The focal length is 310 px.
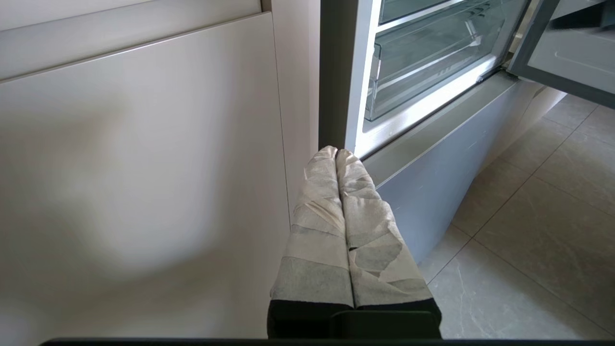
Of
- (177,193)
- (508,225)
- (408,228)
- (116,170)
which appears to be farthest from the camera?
(508,225)

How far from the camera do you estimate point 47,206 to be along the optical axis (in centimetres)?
25.5

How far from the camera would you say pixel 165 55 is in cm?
25.7

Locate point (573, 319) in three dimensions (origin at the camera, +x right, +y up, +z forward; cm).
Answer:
(92.8, -50.3, 108.9)

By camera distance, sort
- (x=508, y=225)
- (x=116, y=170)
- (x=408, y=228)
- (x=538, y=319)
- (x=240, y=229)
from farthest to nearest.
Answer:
(x=508, y=225), (x=538, y=319), (x=408, y=228), (x=240, y=229), (x=116, y=170)

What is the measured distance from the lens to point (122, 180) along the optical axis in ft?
0.942

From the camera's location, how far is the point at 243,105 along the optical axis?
33.5cm

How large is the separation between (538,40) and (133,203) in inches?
31.79

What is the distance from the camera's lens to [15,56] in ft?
0.670

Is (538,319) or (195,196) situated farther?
(538,319)

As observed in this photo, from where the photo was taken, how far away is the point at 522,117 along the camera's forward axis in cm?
136.2

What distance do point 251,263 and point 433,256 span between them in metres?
0.950

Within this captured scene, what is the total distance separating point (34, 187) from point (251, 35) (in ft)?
0.726

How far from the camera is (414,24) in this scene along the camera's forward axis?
0.505m

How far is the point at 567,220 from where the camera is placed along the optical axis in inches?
53.33

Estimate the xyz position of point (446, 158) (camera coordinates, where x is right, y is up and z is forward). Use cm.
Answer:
(29.4, 3.8, 66.7)

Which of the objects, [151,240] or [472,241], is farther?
[472,241]

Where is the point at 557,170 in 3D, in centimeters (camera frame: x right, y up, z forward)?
(123.4, 2.6, 154.3)

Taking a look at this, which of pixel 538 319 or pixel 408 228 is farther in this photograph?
pixel 538 319

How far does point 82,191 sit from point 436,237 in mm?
1098

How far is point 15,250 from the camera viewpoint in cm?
25.6

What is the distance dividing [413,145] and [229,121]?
366 millimetres

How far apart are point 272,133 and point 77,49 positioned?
0.208m
